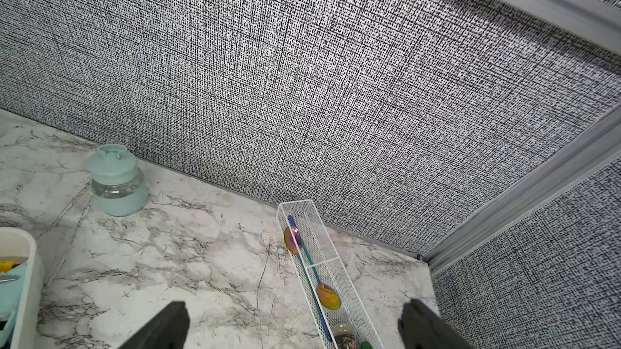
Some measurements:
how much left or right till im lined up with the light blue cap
30.5 centimetres left
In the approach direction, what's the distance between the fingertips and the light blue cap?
28.7 centimetres
